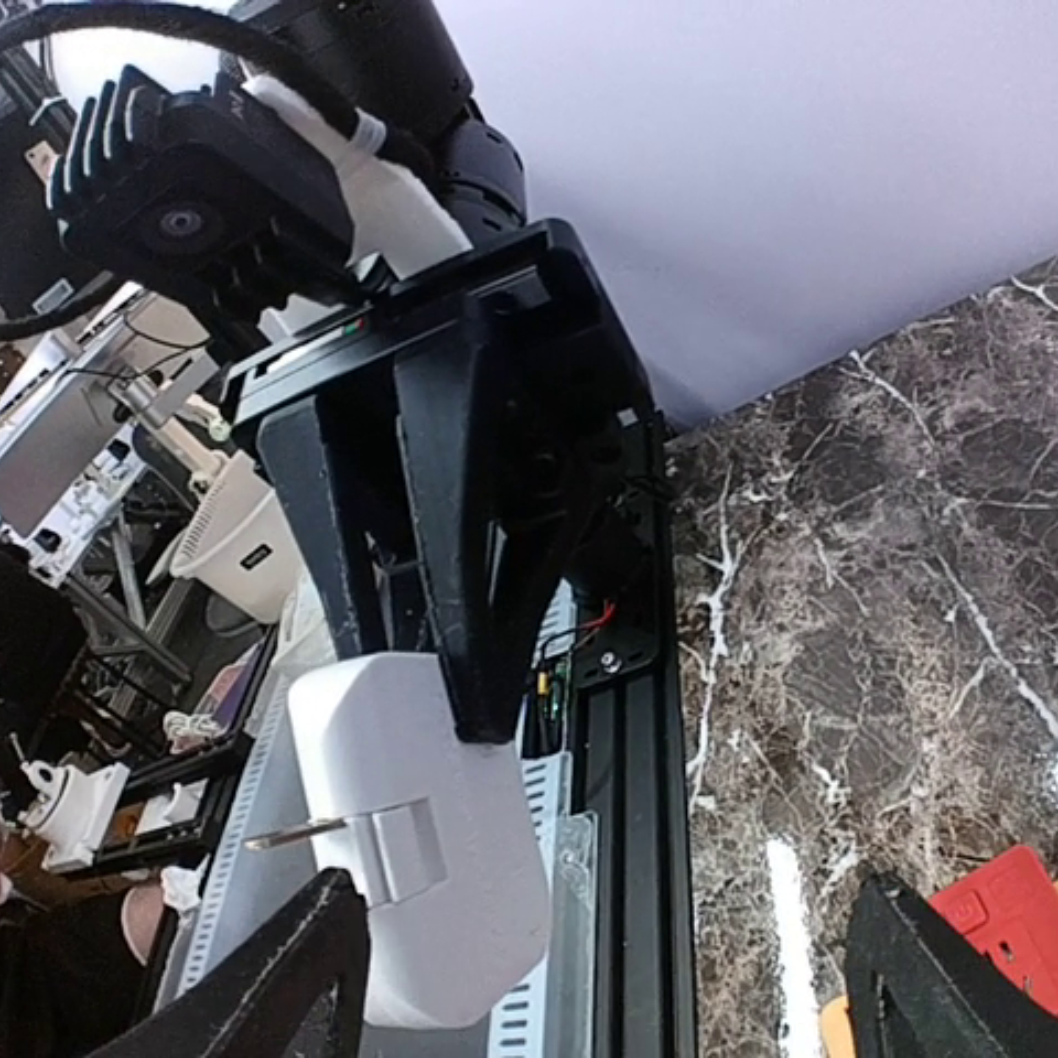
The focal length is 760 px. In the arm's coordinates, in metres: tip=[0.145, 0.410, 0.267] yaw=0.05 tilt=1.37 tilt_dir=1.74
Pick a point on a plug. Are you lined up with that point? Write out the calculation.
Plug: pixel (419, 849)
Where the gripper would land, going straight down: below the image
Gap right in the image ≈ -0.028 m
Gap up in the image ≈ 0.013 m
Image right, in the arm's axes = (cos(yaw), sin(yaw)) = (cos(0.05), sin(0.05)) = (0.999, 0.050)
Image up, in the arm's axes = (-sin(yaw), cos(yaw)) = (-0.050, 0.999)
Move = gap right × image right + gap up × image up = -0.028 × (0.999, 0.050) + 0.013 × (-0.050, 0.999) = (-0.029, 0.012) m
Target = tip + move = (0.145, 0.410) + (-0.029, 0.012) = (0.116, 0.422) m
Distance to move = √((-0.029)² + 0.012²) = 0.031 m
Lined up (within 0.02 m)? 0.031 ≥ 0.02, so no
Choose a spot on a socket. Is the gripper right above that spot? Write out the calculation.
Socket: pixel (1026, 926)
Where the gripper would land, going straight down: below the image
Gap right in the image ≈ 0.052 m
Gap up in the image ≈ 0.030 m
Image right, in the arm's axes = (cos(yaw), sin(yaw)) = (cos(0.05), sin(0.05)) = (0.999, 0.050)
Image up, in the arm's axes = (-sin(yaw), cos(yaw)) = (-0.050, 0.999)
Move = gap right × image right + gap up × image up = 0.052 × (0.999, 0.050) + 0.030 × (-0.050, 0.999) = (0.050, 0.033) m
Target = tip + move = (0.145, 0.410) + (0.050, 0.033) = (0.195, 0.443) m
Distance to move = √(0.050² + 0.033²) = 0.060 m
Lined up (within 0.02 m)? 0.060 ≥ 0.02, so no
